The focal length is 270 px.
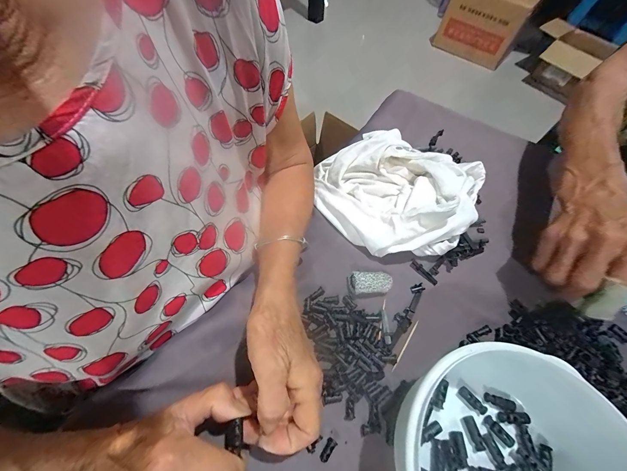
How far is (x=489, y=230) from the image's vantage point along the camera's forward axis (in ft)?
1.14

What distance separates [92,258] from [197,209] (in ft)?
0.23

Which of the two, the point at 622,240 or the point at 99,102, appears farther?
the point at 622,240

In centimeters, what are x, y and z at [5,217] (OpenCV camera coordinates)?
(-14.1, -0.8, 12.2)

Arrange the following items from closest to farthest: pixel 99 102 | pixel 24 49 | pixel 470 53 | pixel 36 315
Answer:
1. pixel 24 49
2. pixel 99 102
3. pixel 36 315
4. pixel 470 53

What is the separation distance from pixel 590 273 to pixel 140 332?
38.8 centimetres

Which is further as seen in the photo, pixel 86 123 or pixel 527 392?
pixel 527 392

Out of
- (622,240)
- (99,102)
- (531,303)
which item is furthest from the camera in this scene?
(531,303)

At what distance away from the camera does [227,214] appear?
235 millimetres

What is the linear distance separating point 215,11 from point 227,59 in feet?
0.09

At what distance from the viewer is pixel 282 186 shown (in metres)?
0.32

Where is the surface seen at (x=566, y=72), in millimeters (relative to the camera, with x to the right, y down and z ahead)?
(1242, -799, 1311)

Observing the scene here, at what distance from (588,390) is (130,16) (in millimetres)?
372

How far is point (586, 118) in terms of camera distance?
0.33m

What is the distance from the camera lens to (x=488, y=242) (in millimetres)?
339

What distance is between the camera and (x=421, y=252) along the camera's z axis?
1.051 feet

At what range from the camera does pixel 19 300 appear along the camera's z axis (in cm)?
14.8

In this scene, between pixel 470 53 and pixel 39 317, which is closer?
pixel 39 317

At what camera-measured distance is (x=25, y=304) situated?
152 mm

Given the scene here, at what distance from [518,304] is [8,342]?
0.44 m

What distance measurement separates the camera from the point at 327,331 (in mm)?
273

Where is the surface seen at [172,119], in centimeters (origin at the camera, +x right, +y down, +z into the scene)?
(-8.8, -7.2, 16.7)

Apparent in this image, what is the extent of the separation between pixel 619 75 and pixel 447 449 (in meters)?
0.48
